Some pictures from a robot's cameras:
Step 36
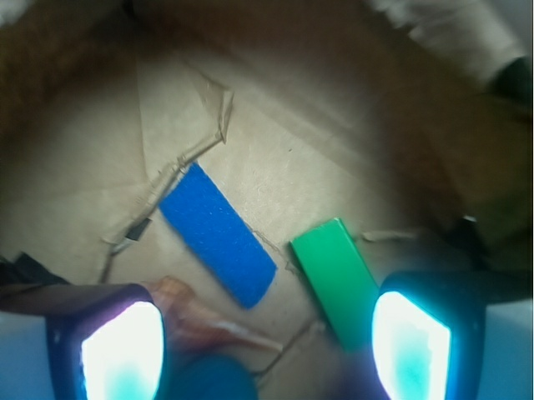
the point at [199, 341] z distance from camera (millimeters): 127
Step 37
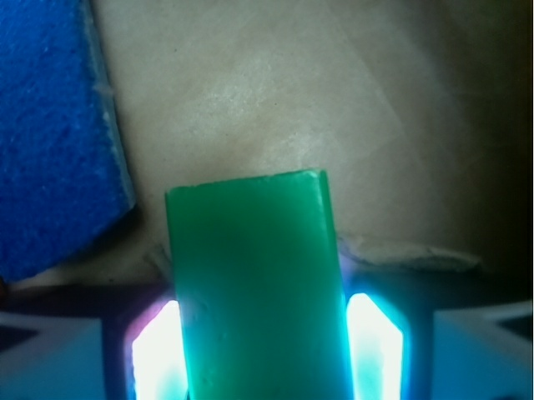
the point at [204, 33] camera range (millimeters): 70
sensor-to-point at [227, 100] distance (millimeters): 70
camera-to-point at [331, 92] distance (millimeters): 70
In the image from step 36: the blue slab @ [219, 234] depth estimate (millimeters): 136
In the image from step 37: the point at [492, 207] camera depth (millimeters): 72
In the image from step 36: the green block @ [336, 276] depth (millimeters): 141
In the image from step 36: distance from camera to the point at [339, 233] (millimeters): 144
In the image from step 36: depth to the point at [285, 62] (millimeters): 163
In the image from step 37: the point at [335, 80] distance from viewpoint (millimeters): 70
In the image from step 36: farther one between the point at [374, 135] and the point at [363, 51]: point at [374, 135]
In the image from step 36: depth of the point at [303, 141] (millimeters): 169
